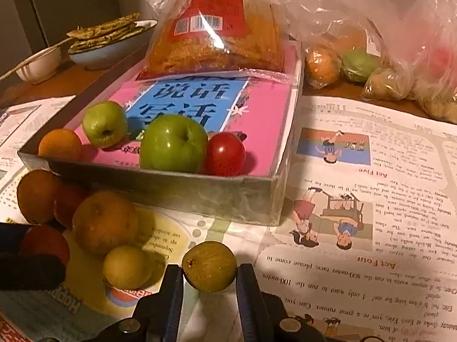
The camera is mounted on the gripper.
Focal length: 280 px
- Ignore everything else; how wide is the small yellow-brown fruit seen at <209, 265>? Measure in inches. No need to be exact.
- The real width of the small yellow-brown fruit seen at <209, 265> is roughly 1 inch.
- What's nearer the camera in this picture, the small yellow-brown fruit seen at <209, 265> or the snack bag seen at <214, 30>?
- Comparing how far the small yellow-brown fruit seen at <209, 265> and the snack bag seen at <214, 30> are from the camera, the nearer is the small yellow-brown fruit.
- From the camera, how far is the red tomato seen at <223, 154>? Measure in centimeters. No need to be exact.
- The depth of the red tomato seen at <223, 154> is 17 centimeters.
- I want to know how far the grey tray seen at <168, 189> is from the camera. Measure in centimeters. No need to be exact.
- The estimated depth of the grey tray seen at <168, 189> from the camera is 16 centimeters.
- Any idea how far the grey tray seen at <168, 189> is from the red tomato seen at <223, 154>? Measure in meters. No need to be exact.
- Between the grey tray seen at <168, 189> and the red tomato seen at <223, 154>, the distance is 0.04 meters.
